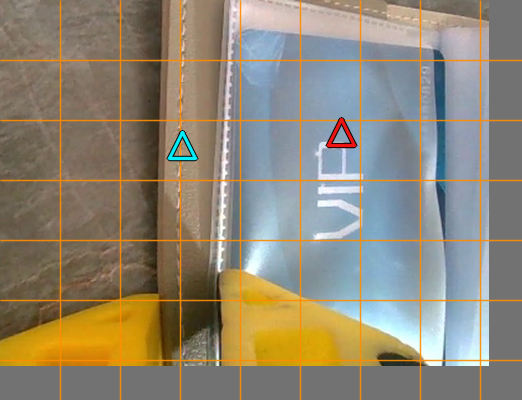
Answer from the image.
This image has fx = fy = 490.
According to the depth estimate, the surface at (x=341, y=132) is 11 centimeters from the camera.
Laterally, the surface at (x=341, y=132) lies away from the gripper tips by 3 centimeters right.
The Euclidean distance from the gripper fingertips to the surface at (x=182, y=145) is 3 centimeters.
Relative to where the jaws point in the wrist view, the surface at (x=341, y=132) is 2 centimeters up.
